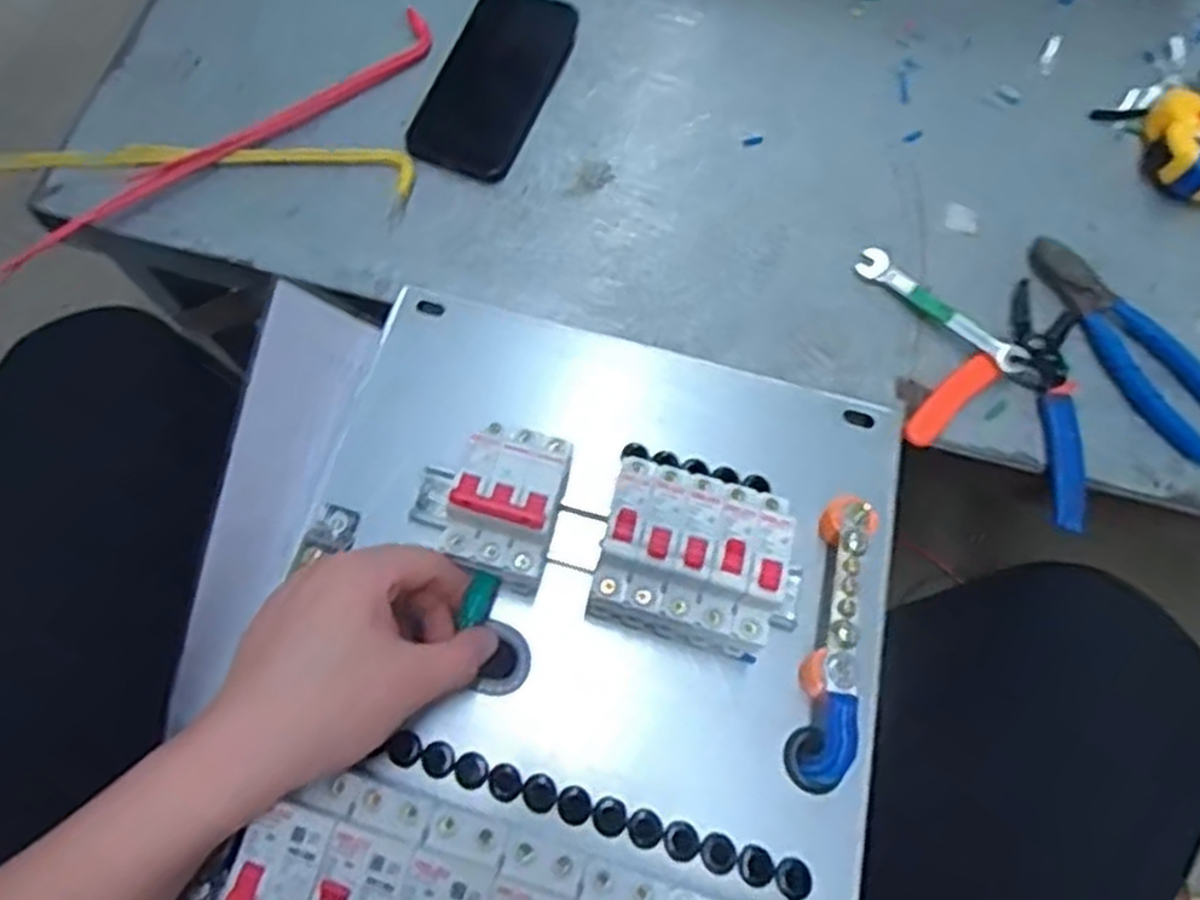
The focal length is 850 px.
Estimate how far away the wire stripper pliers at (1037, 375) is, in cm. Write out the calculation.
Edge pixels: (908, 418), (1086, 522)
Real span parallel to the image plane ≈ 12.8 cm
Span in pixels = sqrt((1086 - 908)^2 + (522 - 418)^2) = 206 px
Depth = focal length * real span / span in pixels = 850 * 12.8 / 206 = 52.8 cm
